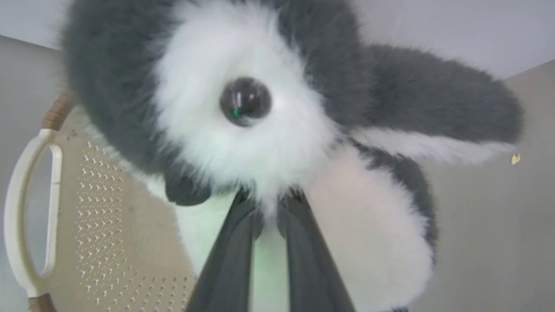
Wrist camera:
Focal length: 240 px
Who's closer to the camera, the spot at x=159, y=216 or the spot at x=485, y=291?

the spot at x=159, y=216

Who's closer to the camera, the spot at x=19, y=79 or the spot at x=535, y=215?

the spot at x=19, y=79

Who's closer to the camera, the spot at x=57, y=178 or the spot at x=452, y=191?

the spot at x=57, y=178

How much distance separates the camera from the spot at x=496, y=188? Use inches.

The spot at x=496, y=188 sits about 21.4 inches away.

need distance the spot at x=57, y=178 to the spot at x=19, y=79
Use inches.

Around 9.8 inches, point to point.

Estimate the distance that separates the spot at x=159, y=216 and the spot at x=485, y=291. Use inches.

I'd say 24.9 inches.

